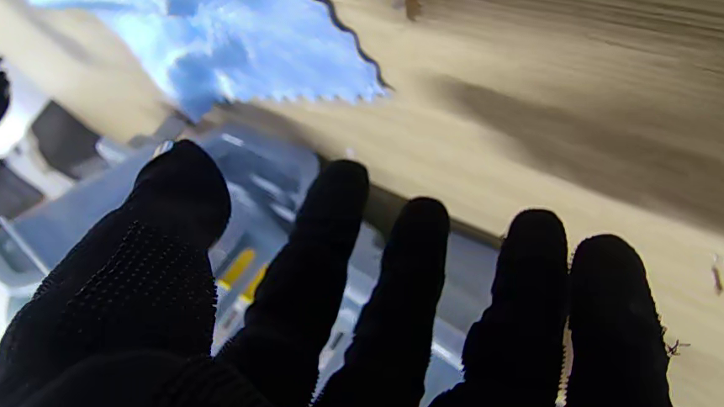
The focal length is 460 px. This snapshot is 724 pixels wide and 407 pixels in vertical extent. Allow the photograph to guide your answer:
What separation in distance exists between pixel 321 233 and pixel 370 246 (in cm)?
14.4

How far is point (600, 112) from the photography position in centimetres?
13.2

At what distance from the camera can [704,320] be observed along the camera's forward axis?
19.9 centimetres

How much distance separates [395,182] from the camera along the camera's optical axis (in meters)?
0.267

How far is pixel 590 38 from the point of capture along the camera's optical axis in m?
0.113

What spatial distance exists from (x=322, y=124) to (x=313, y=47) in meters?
0.073

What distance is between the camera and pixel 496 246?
26.2 centimetres

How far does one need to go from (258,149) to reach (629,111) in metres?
0.247

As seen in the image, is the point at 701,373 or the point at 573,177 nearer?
the point at 573,177

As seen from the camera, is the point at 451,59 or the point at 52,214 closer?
the point at 451,59

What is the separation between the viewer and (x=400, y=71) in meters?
0.169

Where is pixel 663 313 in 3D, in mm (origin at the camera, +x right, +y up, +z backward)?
(135, -49, -214)

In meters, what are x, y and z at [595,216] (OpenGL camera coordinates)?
(0.088, -0.005, -0.179)

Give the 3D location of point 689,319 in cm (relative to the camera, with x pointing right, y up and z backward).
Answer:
(14.2, -5.0, -20.7)

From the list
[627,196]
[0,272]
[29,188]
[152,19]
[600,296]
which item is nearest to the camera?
[600,296]

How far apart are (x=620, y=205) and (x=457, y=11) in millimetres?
91

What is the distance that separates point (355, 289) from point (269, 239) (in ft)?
0.267

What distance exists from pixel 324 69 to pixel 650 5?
12.5 centimetres

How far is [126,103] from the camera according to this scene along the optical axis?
54.2 cm

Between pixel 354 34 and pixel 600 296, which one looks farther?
pixel 354 34

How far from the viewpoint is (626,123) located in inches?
5.11

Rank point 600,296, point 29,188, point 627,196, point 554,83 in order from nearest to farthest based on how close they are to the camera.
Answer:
point 600,296, point 554,83, point 627,196, point 29,188

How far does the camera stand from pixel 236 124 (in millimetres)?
341
